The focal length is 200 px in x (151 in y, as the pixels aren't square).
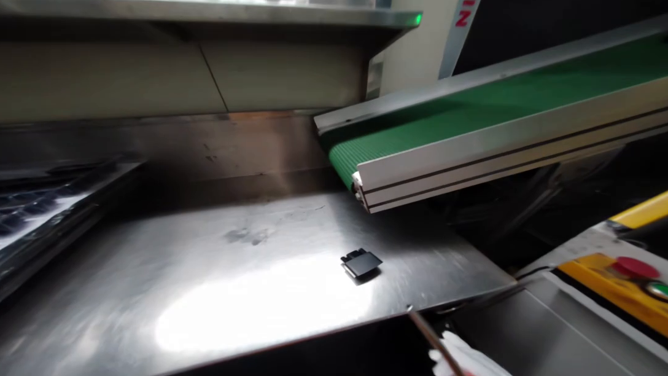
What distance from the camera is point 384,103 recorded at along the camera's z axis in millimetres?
536

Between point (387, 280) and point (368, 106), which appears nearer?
point (387, 280)

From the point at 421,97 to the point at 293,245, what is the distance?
55.7 centimetres

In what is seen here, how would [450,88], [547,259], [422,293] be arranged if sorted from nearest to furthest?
[422,293] → [547,259] → [450,88]

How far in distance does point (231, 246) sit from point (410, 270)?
32.3cm

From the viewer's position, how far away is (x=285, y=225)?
40.4 cm

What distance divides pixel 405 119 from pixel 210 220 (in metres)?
0.524

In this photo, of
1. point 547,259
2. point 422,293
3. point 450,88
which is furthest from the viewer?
point 450,88

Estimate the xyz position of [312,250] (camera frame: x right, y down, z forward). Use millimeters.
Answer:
(-39, 150, 341)

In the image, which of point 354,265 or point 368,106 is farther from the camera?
point 368,106

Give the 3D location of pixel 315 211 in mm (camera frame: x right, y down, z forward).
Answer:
(-44, 72, 451)

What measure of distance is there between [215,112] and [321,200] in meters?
0.413

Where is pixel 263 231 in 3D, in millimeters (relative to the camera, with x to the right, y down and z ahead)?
(-144, 118, 390)

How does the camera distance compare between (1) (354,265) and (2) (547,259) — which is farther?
(2) (547,259)

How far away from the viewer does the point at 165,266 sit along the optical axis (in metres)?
0.317

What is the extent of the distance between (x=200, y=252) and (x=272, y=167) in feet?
1.231

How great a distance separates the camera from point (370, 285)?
10.76 inches

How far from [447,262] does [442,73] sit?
0.687m

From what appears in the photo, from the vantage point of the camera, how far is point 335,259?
322 mm

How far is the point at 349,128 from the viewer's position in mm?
503

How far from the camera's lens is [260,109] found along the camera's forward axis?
55.6 centimetres

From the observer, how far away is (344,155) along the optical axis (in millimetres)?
384

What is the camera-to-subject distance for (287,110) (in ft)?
1.866
